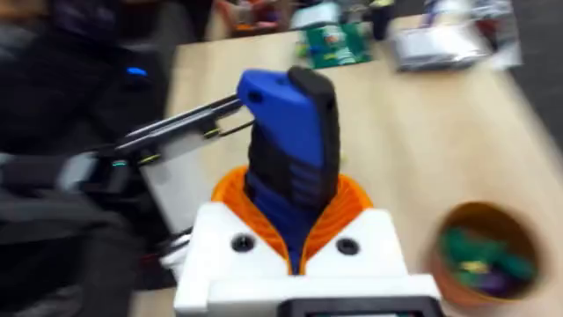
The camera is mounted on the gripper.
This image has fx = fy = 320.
For the point at x=279, y=49 and the screwdriver located at x=292, y=150, which is farther from the camera?
[A] the point at x=279, y=49
[B] the screwdriver located at x=292, y=150
[A]
Depth to the point at x=506, y=148, please.
[A] 364 mm
[B] 1044 mm
[C] 215 mm
[D] 616 mm
[D]
How far are the point at x=41, y=120 and the screwdriver located at x=292, y=150 from each other?
[A] 500 mm
[B] 828 mm
[B]
Can you tell me which is farther away, the point at x=257, y=67 or the point at x=213, y=276?
[A] the point at x=213, y=276
[B] the point at x=257, y=67
[B]
the depth at the point at x=41, y=120?
[A] 1615 mm
[B] 742 mm
[B]
